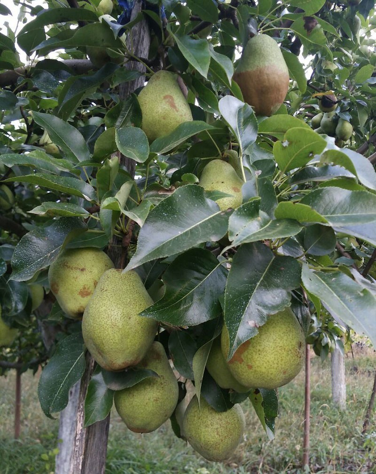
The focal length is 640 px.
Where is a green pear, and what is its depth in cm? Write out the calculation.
Pixel: (118, 320)
Opposite edges: (115, 370), (120, 270)
Span in the image = √((120 - 115)² + (370 - 270)²) = 100 px
Actual span ≈ 10.8 cm
Depth = focal length · actual span / span in the image = 640 · 10.8 / 100 = 69.1 cm
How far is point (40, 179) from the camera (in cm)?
66.2
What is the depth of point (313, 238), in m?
0.653
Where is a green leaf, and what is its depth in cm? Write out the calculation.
Pixel: (256, 290)
Opposite edges: (228, 358), (273, 254)
Span in the image = √((273 - 228)² + (358 - 254)²) = 113 px
Actual span ≈ 10.7 cm
Depth = focal length · actual span / span in the image = 640 · 10.7 / 113 = 60.6 cm
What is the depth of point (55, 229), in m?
0.718
